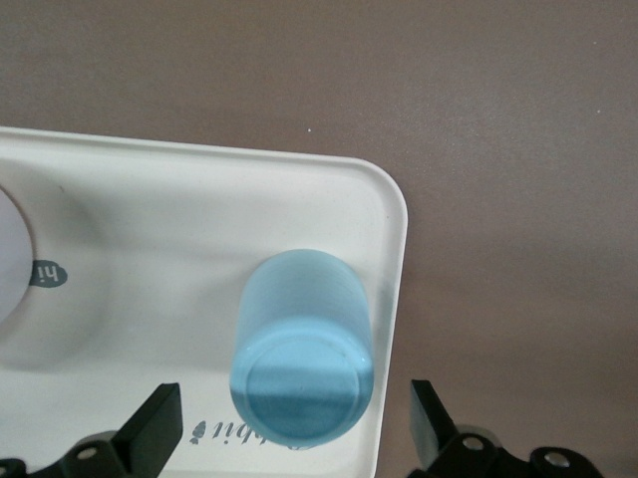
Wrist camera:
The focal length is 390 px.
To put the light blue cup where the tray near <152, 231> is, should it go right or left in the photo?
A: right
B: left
B
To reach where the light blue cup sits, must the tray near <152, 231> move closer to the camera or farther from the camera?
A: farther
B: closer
B
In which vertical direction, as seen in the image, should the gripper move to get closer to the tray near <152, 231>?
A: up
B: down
A
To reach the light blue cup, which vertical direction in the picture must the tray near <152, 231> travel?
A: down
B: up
A
